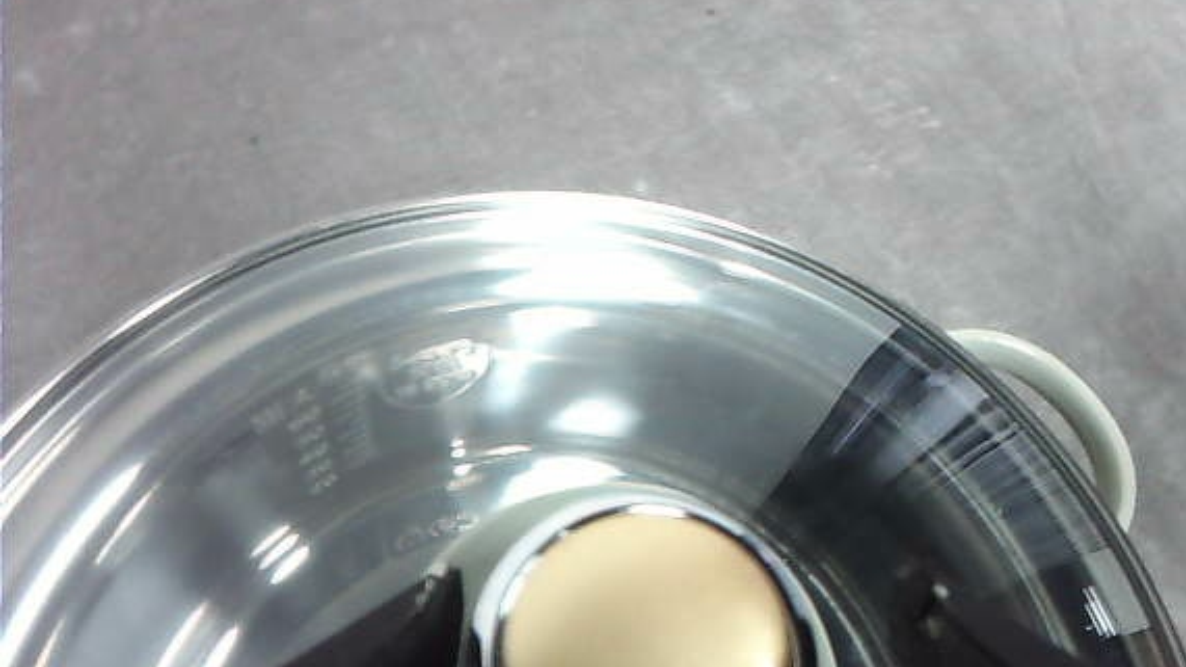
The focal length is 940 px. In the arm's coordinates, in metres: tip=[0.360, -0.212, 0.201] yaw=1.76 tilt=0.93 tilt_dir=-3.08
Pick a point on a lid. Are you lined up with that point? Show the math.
Lid: at (416, 406)
Spot straight below the gripper: (679, 595)
Error right in the image ~ -0.051 m
Error up in the image ~ 0.071 m
Image right, in the arm's axes = (cos(yaw), sin(yaw)) = (cos(1.76), sin(1.76)) = (-0.188, 0.982)
Image up, in the arm's axes = (-sin(yaw), cos(yaw)) = (-0.982, -0.188)
Move = error right * image right + error up * image up = -0.051 * (-0.188, 0.982) + 0.071 * (-0.982, -0.188) = (-0.060, -0.063) m
Goal = tip + move = (0.360, -0.212) + (-0.060, -0.063) = (0.300, -0.275) m
Length of the move = sqrt((-0.060)**2 + (-0.063)**2) = 0.087 m
Lined up (within 0.02 m)? 0.087 >= 0.02, so no
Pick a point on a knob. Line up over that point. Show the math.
Knob: at (647, 663)
Spot straight below the gripper: (679, 595)
Error right in the image ~ -0.005 m
Error up in the image ~ -0.011 m
Image right, in the arm's axes = (cos(yaw), sin(yaw)) = (cos(1.76), sin(1.76)) = (-0.188, 0.982)
Image up, in the arm's axes = (-sin(yaw), cos(yaw)) = (-0.982, -0.188)
Move = error right * image right + error up * image up = -0.005 * (-0.188, 0.982) + (-0.011) * (-0.982, -0.188) = (0.012, -0.003) m
Goal = tip + move = (0.360, -0.212) + (0.012, -0.003) = (0.372, -0.215) m
Length of the move = sqrt(0.012**2 + (-0.003)**2) = 0.012 m
Lined up before the move (within 0.02 m)? 0.012 < 0.02, so yes
